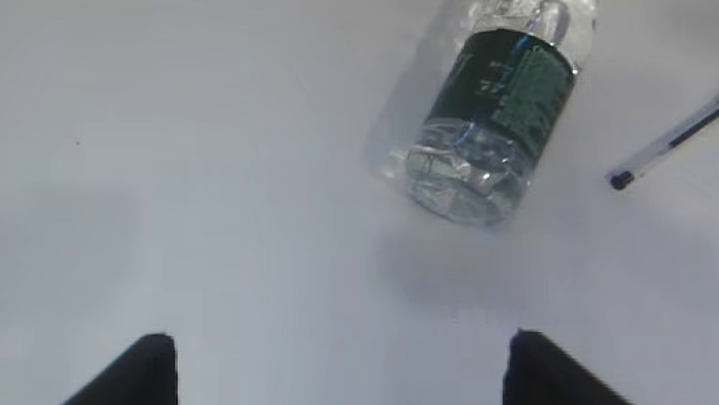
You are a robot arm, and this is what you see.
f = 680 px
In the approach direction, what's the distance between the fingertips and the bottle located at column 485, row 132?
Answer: 7.9 in
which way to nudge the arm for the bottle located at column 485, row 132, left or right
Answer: right
